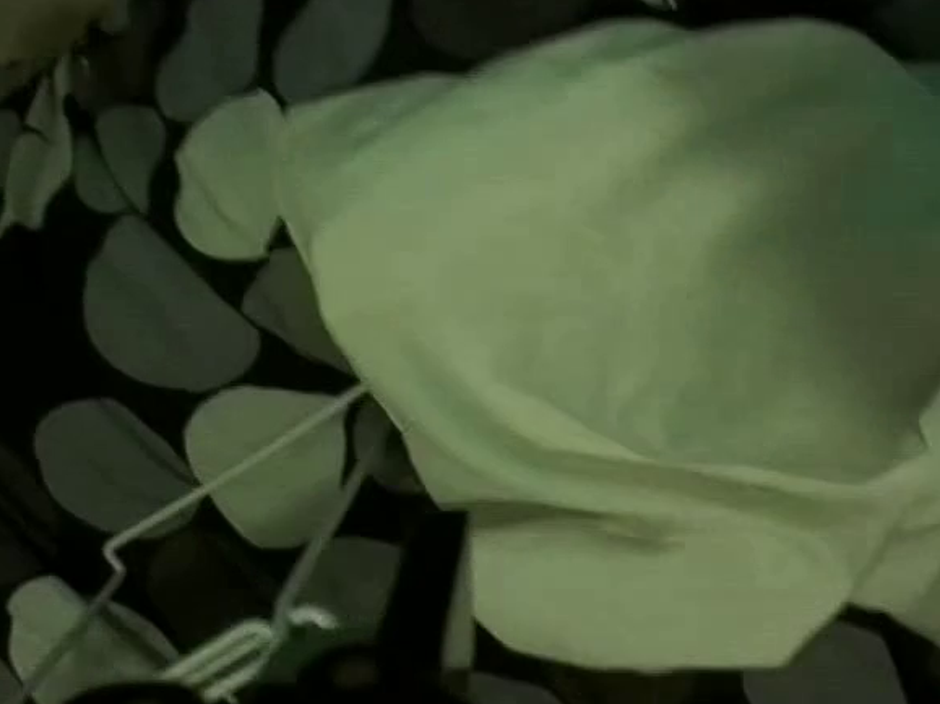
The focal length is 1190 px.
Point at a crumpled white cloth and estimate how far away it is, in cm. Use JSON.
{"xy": [720, 323], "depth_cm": 40.6}
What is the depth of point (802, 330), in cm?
39.2
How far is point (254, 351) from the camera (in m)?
0.59
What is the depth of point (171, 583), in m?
0.67
